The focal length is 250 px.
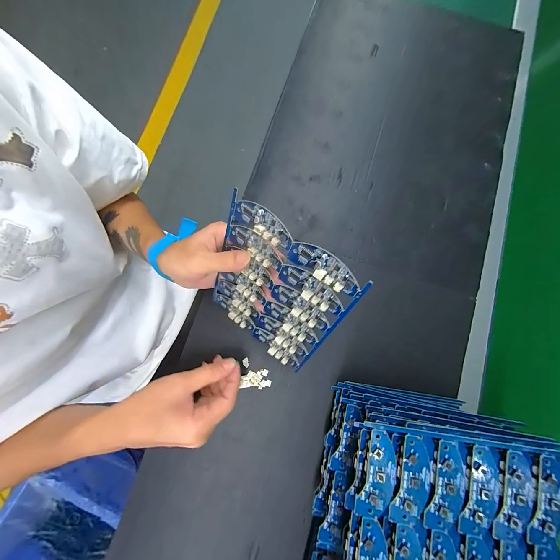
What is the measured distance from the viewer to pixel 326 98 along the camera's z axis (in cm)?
40.1

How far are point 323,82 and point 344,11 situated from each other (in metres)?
0.15

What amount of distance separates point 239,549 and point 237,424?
0.472 ft

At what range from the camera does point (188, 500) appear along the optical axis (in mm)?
303

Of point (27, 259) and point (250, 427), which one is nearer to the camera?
point (27, 259)

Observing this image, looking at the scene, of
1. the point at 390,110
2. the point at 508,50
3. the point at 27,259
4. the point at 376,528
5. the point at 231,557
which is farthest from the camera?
the point at 508,50

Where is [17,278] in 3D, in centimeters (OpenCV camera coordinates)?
(-22.1, -0.1, 20.8)

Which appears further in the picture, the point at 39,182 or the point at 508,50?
the point at 508,50

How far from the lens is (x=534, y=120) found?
2.577 feet

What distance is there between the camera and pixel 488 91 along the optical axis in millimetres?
427

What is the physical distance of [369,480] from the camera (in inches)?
7.56

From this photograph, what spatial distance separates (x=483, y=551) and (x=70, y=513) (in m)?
1.29

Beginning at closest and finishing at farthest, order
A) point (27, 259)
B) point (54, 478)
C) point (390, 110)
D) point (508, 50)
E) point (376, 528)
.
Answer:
point (376, 528), point (27, 259), point (390, 110), point (508, 50), point (54, 478)

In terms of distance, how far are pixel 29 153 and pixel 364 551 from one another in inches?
16.09

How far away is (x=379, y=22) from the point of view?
42.5 cm

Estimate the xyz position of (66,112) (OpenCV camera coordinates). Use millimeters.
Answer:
(-196, -154, 226)

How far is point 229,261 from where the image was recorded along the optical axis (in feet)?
0.77

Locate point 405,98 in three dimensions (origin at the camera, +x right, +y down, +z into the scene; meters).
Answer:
(0.203, -0.293, 0.399)

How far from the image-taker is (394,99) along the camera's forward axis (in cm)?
40.4

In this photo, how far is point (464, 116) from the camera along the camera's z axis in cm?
41.1

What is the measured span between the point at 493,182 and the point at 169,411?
1.776 feet

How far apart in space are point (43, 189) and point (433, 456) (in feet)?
1.33

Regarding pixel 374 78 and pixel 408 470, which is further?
pixel 374 78
